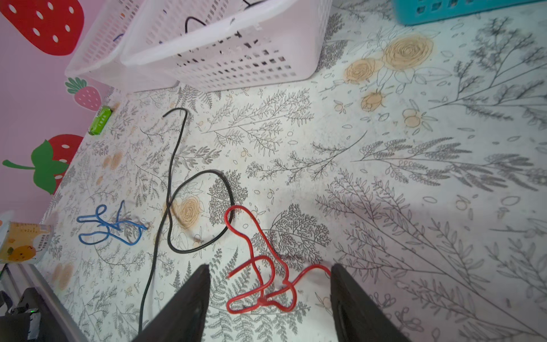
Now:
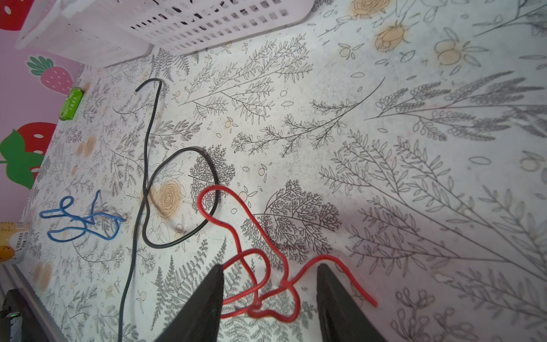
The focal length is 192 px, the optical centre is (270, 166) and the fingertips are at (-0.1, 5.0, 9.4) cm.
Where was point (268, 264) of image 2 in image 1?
[273, 269]
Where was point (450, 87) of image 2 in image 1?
[412, 144]
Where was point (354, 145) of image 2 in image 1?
[342, 180]
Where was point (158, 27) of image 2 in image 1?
[190, 71]
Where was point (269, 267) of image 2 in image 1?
[274, 272]
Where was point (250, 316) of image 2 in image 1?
[256, 312]
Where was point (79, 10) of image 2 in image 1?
[138, 64]
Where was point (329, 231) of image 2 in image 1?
[321, 246]
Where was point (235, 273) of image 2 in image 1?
[244, 278]
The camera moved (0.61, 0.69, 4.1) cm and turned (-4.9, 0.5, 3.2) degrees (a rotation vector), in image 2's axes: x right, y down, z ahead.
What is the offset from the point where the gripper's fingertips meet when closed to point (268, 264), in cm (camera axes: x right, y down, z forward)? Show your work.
Same point in image 1: (273, 269)
Lens distortion: small
With the camera's turn undone = (273, 269) rotated by (4.9, -0.5, -3.2) degrees = (276, 248)
Shift in y = 248 - 264 = -16 px
Pixels from centre = 248 - 166 = 82 px
Depth = (focal length * move down - pixels from centre * move ahead) / shift = (192 * 0.69 - 82 * 4.1) / (-16) = (132.48 - 336.2) / (-16) = -203.72 / (-16) = 12.7 cm
Right of the camera ~ -0.1 cm
Down from the camera ~ 6.1 cm
From the fingertips = (right, down, depth) - fingertips = (-0.1, 6.1, 12.7) - (-0.1, 5.0, 9.4) = (0.0, 1.1, 3.3) cm
Between the fingers? no
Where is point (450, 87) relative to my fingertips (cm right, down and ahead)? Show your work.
Same point in image 1: (412, 144)
Lens distortion: small
With the camera's turn undone = (412, 144) rotated by (4.9, -0.5, -3.2) degrees = (410, 119)
Shift in x = 410 - 450 = -40 px
Pixels from centre = 410 - 270 = 140 px
Depth = (focal length * move right - pixels from centre * move ahead) / shift = (192 * 0.61 - 140 * 4.1) / (-40) = (117.12 - 574) / (-40) = -456.88 / (-40) = 11.4 cm
Right of the camera ~ 10.8 cm
Down from the camera ~ -4.4 cm
From the fingertips = (right, down, depth) - fingertips = (10.8, -4.4, 11.4) - (-0.1, 5.0, 9.4) = (10.9, -9.4, 2.0) cm
Between the fingers? no
